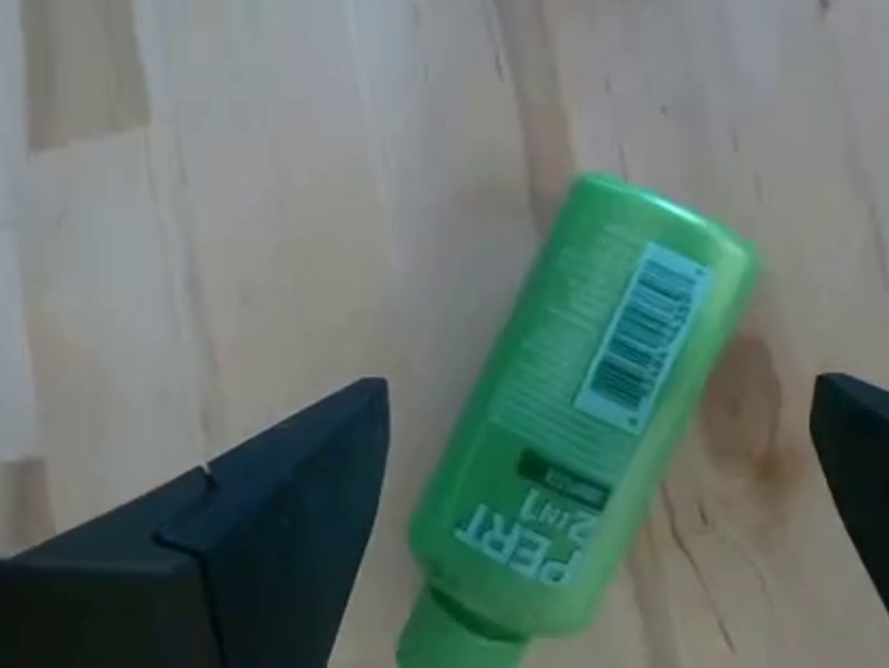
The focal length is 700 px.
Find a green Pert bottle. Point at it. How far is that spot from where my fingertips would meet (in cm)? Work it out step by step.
Where the fingertips would meet: at (616, 400), depth ≈ 10.9 cm
Green Pert bottle: at (642, 276), depth ≈ 11.6 cm
Forward = object depth − fingertip depth = 11.6 − 10.9 = 0.7 cm
Right of the fingertips ≈ 0.5 cm
Down from the fingertips ≈ -1.9 cm
Straight-line distance = √(forward² + right² + down²) = √(0.7² + 0.5² + (-1.9)²) = 2.1 cm
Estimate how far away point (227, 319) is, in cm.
15.1
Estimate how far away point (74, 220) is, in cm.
15.6
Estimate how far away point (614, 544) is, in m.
0.12
